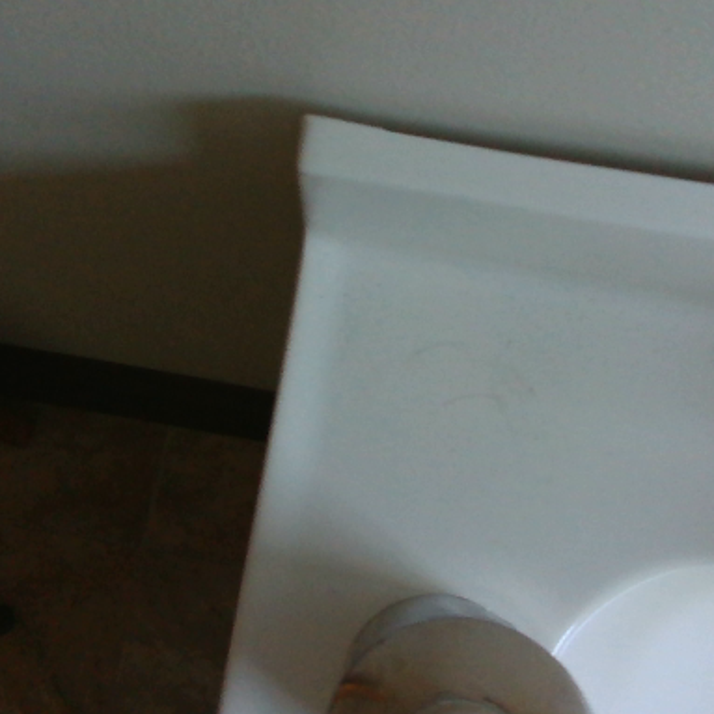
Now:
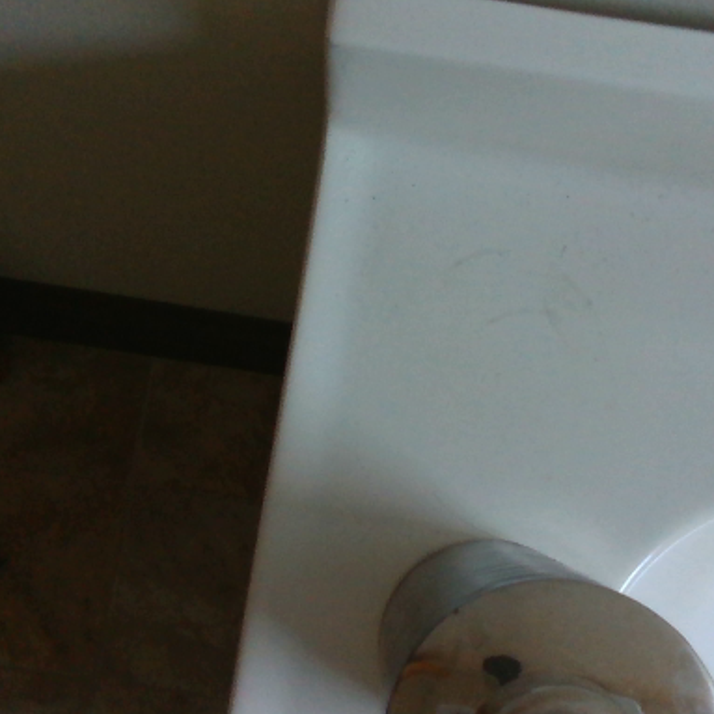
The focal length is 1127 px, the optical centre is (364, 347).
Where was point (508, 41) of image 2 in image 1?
[453, 174]
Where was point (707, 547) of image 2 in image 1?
[632, 606]
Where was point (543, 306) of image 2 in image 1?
[492, 392]
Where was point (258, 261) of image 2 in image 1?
[264, 339]
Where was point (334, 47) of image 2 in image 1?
[304, 175]
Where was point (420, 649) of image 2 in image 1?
[352, 673]
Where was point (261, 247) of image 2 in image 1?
[267, 326]
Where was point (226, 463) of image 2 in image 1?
[234, 528]
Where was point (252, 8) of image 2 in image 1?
[247, 136]
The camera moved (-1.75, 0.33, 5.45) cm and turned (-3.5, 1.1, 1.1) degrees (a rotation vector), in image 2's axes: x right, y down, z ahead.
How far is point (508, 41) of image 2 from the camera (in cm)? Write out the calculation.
In image 1: (453, 174)
Lens distortion: small
Without the rotation = (453, 174) rotated by (3.5, -1.1, -1.1) degrees = (428, 102)
Shift in x = 428 - 508 = -80 px
Pixels from centre = 428 - 364 = 64 px
Depth = (focal length × move right - pixels from centre × move ahead) / shift = (1127 × (-1.75) - 64 × 5.45) / (-80) = (-1972.25 - 348.8) / (-80) = -2321.05 / (-80) = 29.0 cm
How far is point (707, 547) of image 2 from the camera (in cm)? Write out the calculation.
In image 1: (632, 606)
Lens distortion: small
Without the rotation = (632, 606) rotated by (3.5, -1.1, -1.1) degrees = (610, 529)
Shift in x = 610 - 707 = -97 px
Pixels from centre = 610 - 364 = 246 px
Depth = (focal length × move right - pixels from centre × move ahead) / shift = (1127 × (-1.75) - 246 × 5.45) / (-97) = (-1972.25 - 1340.7) / (-97) = -3312.95 / (-97) = 34.2 cm
